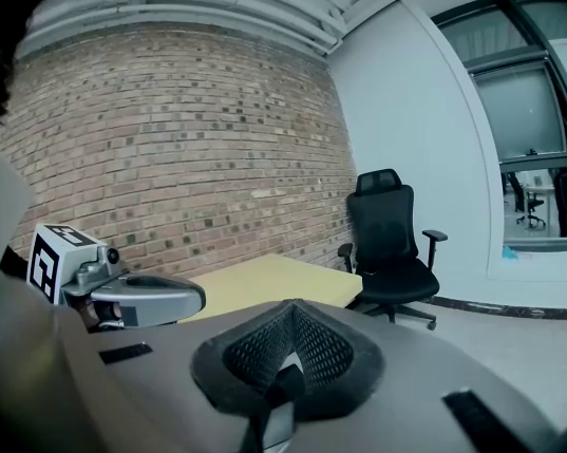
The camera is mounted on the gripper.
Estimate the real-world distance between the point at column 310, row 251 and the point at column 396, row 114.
130.0 centimetres

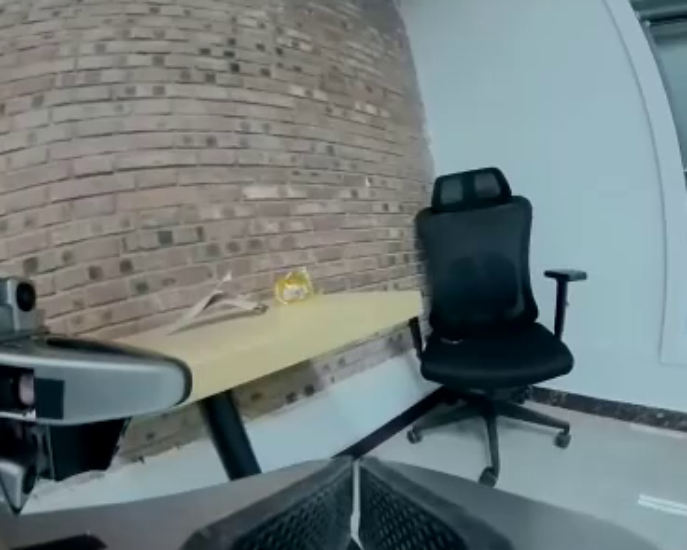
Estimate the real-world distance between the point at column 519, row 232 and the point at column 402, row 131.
76.2 centimetres

